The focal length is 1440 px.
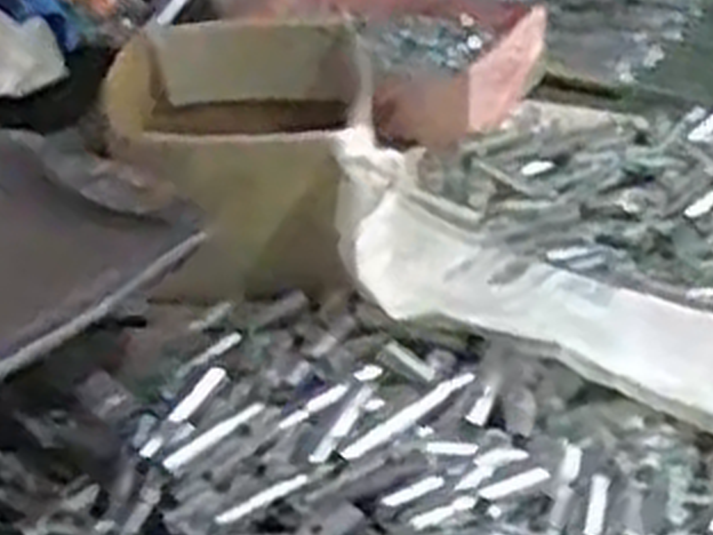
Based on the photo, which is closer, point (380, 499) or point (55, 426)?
point (380, 499)

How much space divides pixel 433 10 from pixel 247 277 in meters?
0.372

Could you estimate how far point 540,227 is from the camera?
82.6 cm

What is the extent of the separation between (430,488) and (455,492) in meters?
0.011

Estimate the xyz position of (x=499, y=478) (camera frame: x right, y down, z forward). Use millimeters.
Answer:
(51, 75, 510)

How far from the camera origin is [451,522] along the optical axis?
49.2 cm

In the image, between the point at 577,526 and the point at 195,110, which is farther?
the point at 195,110

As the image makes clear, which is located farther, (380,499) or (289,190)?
(289,190)

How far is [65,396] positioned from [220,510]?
0.146m

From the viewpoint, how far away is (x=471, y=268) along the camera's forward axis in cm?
72.3

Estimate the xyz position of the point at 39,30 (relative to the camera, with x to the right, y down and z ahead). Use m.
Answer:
(-0.169, -0.126, 0.774)

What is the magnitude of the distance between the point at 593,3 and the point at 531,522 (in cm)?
78.6

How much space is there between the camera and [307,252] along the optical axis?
765mm

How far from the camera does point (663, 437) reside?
563 millimetres

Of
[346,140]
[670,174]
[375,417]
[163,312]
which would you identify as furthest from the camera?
[670,174]

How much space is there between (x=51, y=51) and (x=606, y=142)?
1.087 ft

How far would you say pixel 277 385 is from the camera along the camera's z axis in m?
0.604

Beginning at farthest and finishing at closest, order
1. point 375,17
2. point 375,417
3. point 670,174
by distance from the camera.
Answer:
1. point 375,17
2. point 670,174
3. point 375,417

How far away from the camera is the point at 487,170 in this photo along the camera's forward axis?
35.41 inches

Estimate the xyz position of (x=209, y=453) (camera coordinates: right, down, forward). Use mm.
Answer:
(-59, 75, 578)

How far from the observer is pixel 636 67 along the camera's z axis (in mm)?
1064

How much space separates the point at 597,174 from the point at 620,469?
0.365m

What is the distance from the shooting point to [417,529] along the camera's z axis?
0.492m
